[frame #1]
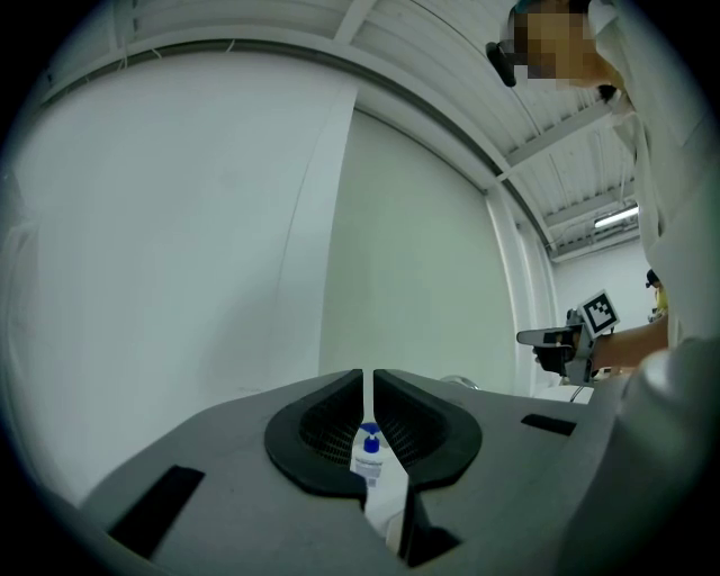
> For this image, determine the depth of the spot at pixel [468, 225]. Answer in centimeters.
About 105cm from the camera.
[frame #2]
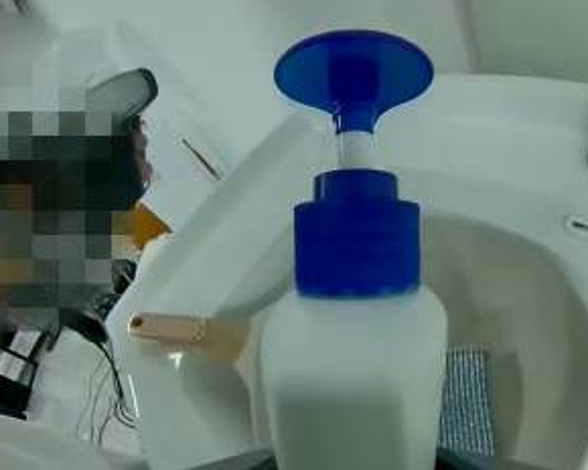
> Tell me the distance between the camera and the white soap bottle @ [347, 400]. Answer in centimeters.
Estimated at 5cm.
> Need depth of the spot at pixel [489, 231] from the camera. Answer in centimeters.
26cm or so.
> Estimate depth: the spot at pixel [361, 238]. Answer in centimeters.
About 6cm.
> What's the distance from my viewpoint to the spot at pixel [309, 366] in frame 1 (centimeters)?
Estimated at 31cm.
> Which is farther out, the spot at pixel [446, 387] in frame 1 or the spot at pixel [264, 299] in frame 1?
The spot at pixel [264, 299] in frame 1 is the more distant one.
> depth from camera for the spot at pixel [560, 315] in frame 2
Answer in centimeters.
About 19cm from the camera.
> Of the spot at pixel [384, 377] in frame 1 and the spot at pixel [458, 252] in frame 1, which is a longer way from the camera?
The spot at pixel [458, 252] in frame 1, by depth.
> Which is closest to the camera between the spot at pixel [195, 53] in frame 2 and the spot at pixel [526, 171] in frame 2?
Closer: the spot at pixel [526, 171] in frame 2
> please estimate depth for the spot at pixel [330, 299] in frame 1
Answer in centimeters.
Its depth is about 50cm.
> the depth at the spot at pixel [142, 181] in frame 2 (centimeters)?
25cm from the camera.
